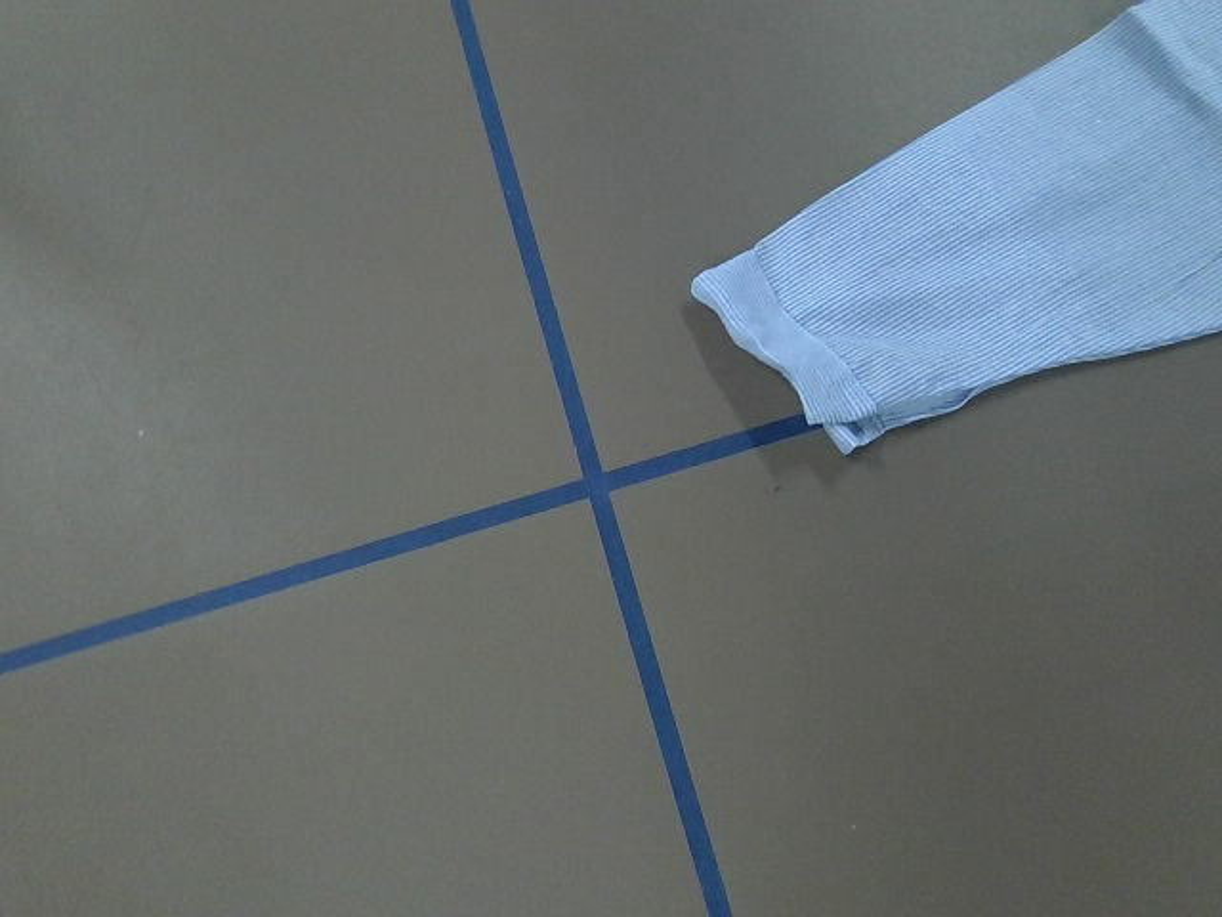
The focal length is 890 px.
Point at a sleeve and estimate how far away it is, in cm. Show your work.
Location: (1041, 234)
Opposite edges: (943, 126), (1087, 360)
Size in pixels = sqrt((1087 - 943)**2 + (360 - 126)**2) = 275 px
True size ~ 14.3 cm
Depth = focal length * true size / size in pixels = 890 * 14.3 / 275 = 46.3 cm
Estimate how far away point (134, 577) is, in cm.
44.6
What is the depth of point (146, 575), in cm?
44.5
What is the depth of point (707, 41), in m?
0.486
